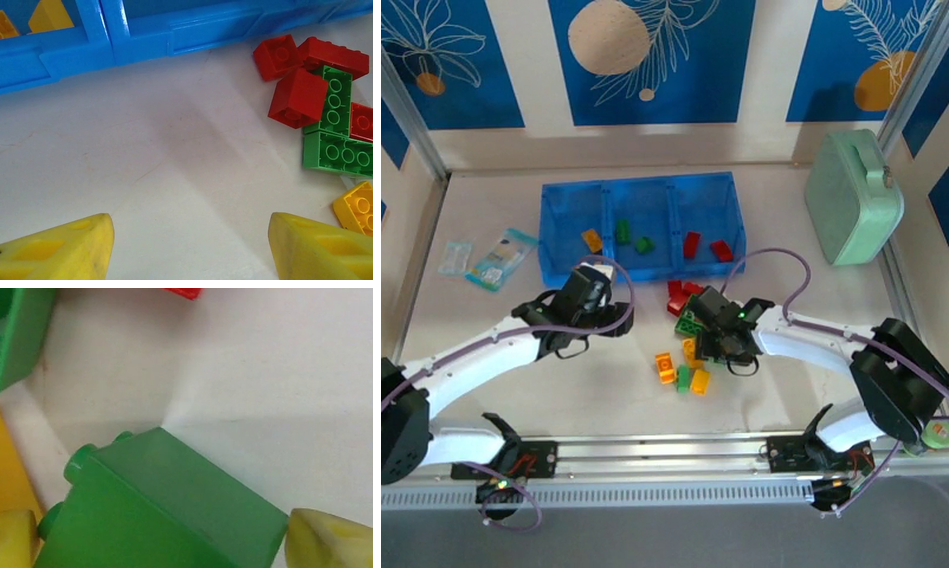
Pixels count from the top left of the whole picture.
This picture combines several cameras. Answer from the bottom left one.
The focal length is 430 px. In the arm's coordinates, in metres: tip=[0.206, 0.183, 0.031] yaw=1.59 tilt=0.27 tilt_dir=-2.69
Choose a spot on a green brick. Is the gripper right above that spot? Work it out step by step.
Green brick: at (171, 565)
Where the gripper would land: (163, 532)
Gap right in the image ≈ 0.004 m
Gap up in the image ≈ 0.004 m
Image right, in the arm's axes = (cos(yaw), sin(yaw)) = (cos(1.59), sin(1.59)) = (-0.019, 1.000)
Image up, in the arm's axes = (-sin(yaw), cos(yaw)) = (-1.000, -0.019)
Move = gap right × image right + gap up × image up = 0.004 × (-0.019, 1.000) + 0.004 × (-1.000, -0.019) = (-0.004, 0.004) m
Goal = tip + move = (0.206, 0.183) + (-0.004, 0.004) = (0.202, 0.187) m
Length of the move = √((-0.004)² + 0.004²) = 0.006 m
Lined up (within 0.02 m)? 0.006 < 0.02, so yes
